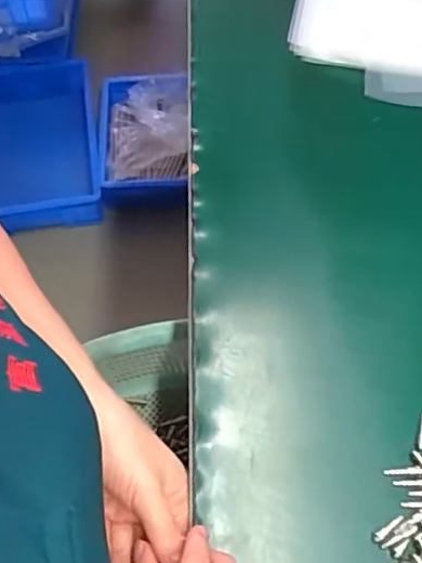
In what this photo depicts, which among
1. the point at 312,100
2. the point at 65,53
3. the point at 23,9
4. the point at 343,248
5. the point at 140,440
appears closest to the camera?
the point at 140,440

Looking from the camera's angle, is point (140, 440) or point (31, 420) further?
point (140, 440)

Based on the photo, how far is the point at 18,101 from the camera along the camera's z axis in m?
1.271

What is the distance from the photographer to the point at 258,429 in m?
0.426

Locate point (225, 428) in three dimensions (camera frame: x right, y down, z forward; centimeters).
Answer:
(0.9, 9.8, 42.1)

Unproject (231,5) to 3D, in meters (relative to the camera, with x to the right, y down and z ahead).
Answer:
(0.023, -0.310, 0.664)

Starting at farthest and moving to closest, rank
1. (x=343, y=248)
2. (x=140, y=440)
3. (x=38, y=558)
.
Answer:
(x=343, y=248), (x=140, y=440), (x=38, y=558)

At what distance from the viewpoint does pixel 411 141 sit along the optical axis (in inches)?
20.64

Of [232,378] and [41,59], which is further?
[41,59]

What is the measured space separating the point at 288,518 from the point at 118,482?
113mm

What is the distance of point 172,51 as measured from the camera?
1626 mm

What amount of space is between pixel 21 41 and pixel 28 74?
0.084 meters

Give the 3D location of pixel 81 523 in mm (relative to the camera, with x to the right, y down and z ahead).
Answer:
(-58, 107, 276)

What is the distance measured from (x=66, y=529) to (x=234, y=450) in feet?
0.553

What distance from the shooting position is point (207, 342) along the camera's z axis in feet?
1.463

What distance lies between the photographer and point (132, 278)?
1253 millimetres

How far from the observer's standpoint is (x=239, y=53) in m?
0.685

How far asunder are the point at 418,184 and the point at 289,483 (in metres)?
0.259

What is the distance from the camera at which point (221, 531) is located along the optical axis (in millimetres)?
394

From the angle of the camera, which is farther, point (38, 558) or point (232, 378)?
point (232, 378)

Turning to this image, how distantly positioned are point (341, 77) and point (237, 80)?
0.178m

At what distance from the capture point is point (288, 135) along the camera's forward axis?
1.779 ft

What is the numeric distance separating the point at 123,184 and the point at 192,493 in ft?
2.816
